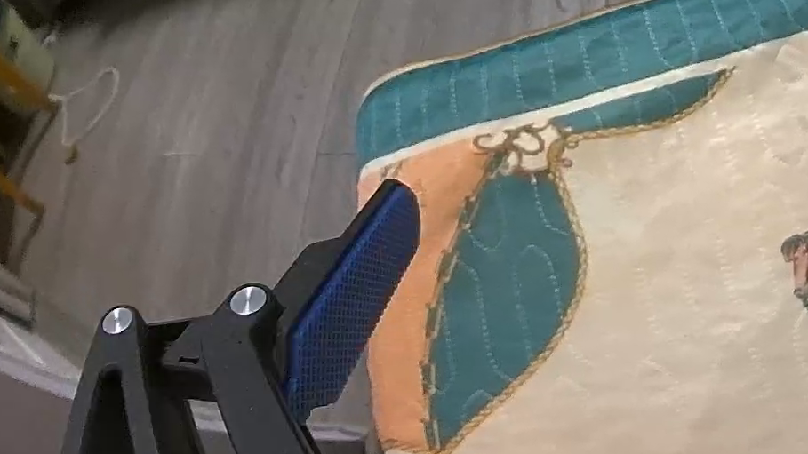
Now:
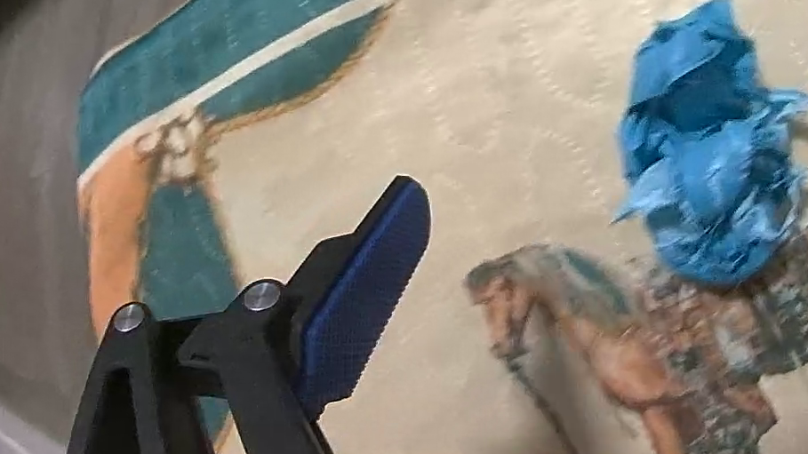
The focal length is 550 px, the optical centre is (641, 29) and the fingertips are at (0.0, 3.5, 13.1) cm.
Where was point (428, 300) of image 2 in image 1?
[753, 260]
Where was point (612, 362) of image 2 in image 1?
out of view
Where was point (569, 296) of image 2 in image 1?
out of view
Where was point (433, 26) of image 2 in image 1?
[761, 87]
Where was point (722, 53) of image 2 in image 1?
out of view
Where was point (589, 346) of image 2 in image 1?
out of view
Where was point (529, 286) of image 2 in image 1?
out of view
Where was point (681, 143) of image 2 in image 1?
out of view
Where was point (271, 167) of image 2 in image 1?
[627, 168]
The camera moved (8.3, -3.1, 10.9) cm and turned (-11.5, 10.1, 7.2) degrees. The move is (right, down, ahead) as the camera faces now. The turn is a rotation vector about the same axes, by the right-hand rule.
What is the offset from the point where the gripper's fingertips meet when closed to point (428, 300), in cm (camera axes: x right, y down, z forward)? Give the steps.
In image 1: (753, 260)
Lens distortion: too large to triangulate
Estimated depth ≈ 14.5 cm
Right of the camera ≈ -6.6 cm
Down from the camera ≈ 8.4 cm
Offset = (right, down, depth) - fingertips = (-6.6, 8.4, 14.5) - (0.0, 3.5, 13.1) = (-6.6, 4.9, 1.4) cm
Is that point where the fingertips would close? no
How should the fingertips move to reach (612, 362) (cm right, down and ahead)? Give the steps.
In image 1: out of view, so can't triangulate
Estimated depth ≈ 13.7 cm
Right of the camera ≈ -0.8 cm
Down from the camera ≈ 9.6 cm
Offset = (right, down, depth) - fingertips = (-0.8, 9.6, 13.7) - (0.0, 3.5, 13.1) = (-0.8, 6.1, 0.6) cm
Is that point where the fingertips would close? no
